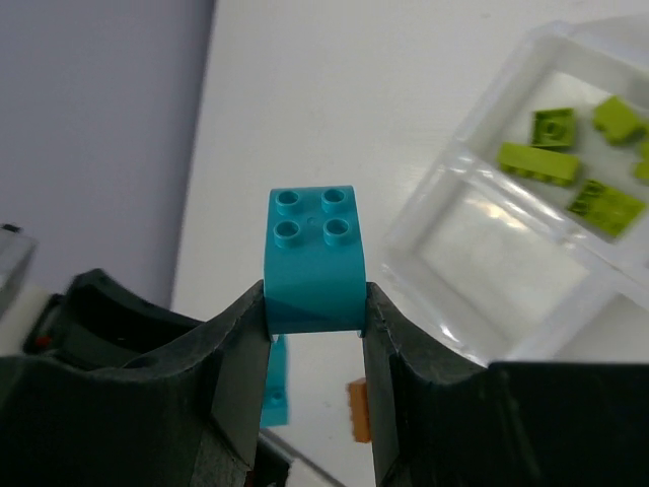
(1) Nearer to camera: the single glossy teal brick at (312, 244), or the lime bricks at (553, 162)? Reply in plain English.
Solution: Between the single glossy teal brick at (312, 244) and the lime bricks at (553, 162), the one that comes first in depth is the single glossy teal brick.
